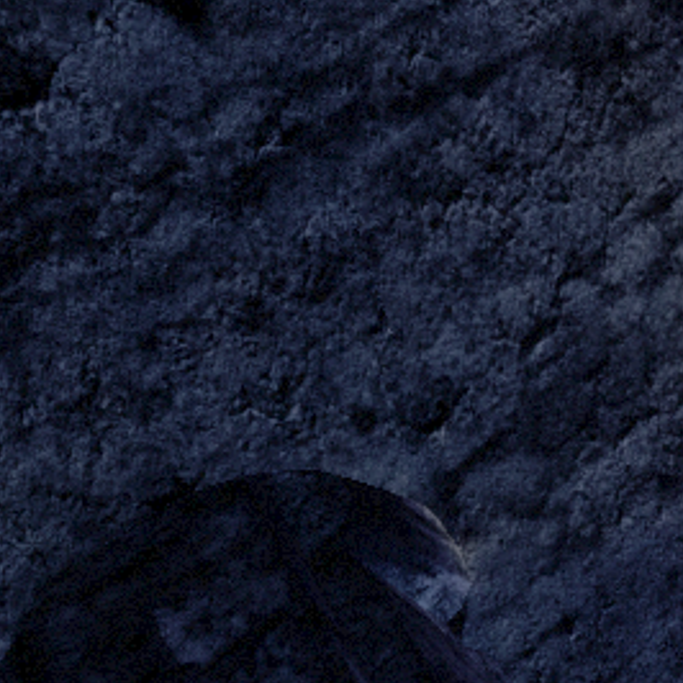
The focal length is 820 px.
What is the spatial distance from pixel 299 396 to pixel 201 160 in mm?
462

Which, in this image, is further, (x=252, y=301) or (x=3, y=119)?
(x=252, y=301)

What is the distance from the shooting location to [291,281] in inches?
60.4

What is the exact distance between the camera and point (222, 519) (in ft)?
7.67

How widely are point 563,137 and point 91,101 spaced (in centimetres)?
95

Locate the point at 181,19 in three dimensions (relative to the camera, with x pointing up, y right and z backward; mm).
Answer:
(515, -270, -1393)

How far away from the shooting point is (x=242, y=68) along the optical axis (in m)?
1.45

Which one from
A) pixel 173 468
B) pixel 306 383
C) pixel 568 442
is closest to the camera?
pixel 173 468

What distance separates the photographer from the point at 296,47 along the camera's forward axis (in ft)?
4.90

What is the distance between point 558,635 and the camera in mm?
1958

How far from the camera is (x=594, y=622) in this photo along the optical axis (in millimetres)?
2008

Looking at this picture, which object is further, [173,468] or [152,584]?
[152,584]

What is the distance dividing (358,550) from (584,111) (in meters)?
1.17

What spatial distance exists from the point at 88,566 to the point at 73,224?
119 centimetres

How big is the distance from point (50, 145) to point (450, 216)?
77 cm

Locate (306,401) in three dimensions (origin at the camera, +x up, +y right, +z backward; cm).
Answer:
(-12, -7, -157)

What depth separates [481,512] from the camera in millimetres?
1805

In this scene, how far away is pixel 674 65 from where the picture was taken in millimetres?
1896

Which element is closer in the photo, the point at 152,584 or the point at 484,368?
the point at 484,368

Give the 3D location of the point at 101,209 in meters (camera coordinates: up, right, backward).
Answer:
(0.21, -0.40, -1.36)

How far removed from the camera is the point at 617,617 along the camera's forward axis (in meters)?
2.04

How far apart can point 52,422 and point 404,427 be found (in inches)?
27.7

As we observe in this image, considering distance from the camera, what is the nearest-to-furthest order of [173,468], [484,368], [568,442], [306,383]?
[173,468] → [306,383] → [484,368] → [568,442]
